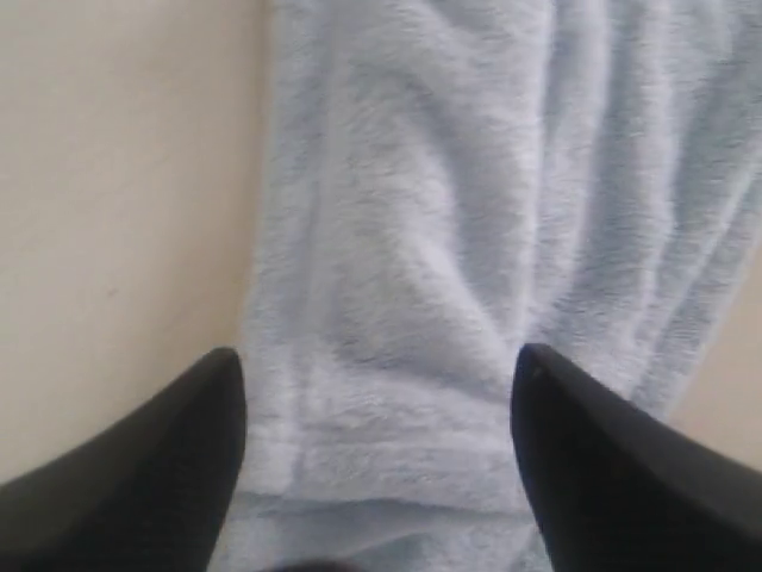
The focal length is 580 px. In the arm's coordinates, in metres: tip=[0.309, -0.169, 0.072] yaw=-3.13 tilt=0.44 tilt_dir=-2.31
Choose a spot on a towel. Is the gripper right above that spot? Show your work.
Towel: at (416, 238)
Spot straight below the gripper: (316, 350)
Offset right in the image ≈ 0.028 m
Offset up in the image ≈ 0.036 m
Image right, in the arm's axes = (cos(yaw), sin(yaw)) = (cos(-3.13), sin(-3.13)) = (-1.000, -0.012)
Image up, in the arm's axes = (-sin(yaw), cos(yaw)) = (0.012, -1.000)
Move = offset right × image right + offset up × image up = 0.028 × (-1.000, -0.012) + 0.036 × (0.012, -1.000) = (-0.028, -0.036) m
Goal = tip + move = (0.309, -0.169) + (-0.028, -0.036) = (0.281, -0.205) m
Distance to move = √((-0.028)² + (-0.036)²) = 0.046 m
Lined up (within 0.02 m)? 0.046 ≥ 0.02, so no
